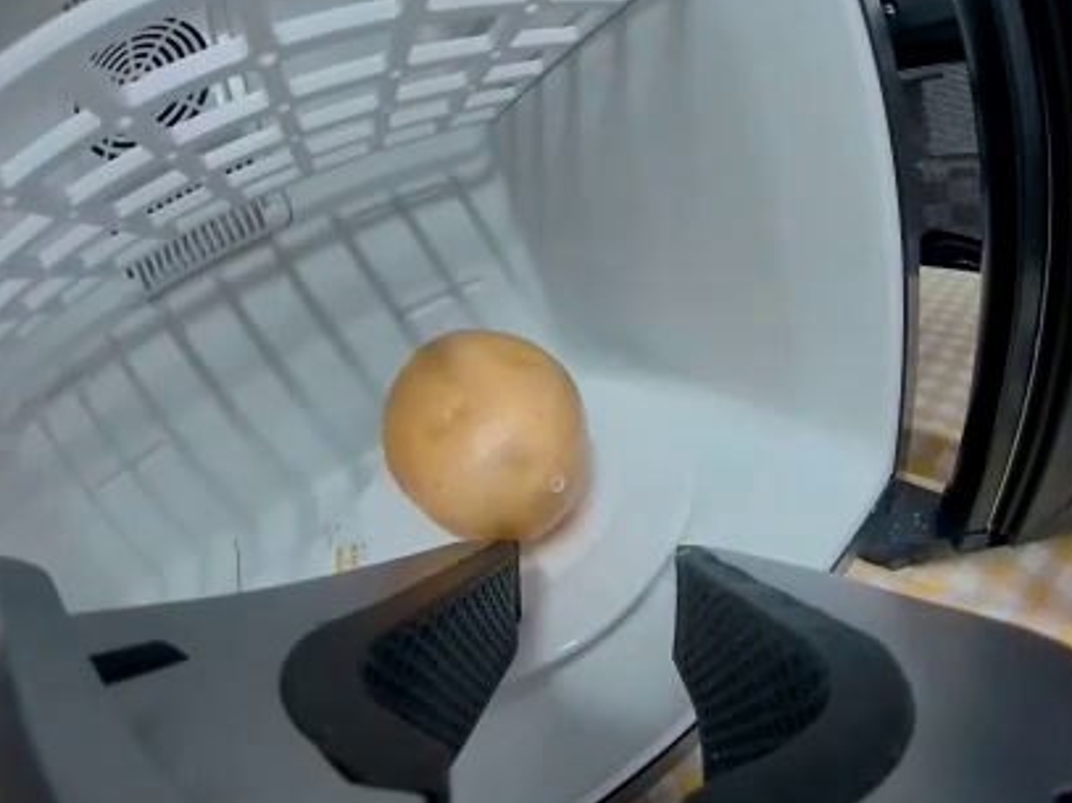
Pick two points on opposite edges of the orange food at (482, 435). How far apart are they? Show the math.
Real size ≈ 6.3 cm
Edges: (385, 435), (586, 435)
Size in the image = 586 - 385 = 201 px
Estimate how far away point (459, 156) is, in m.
0.21
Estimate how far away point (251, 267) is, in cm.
17.1
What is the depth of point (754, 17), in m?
0.08
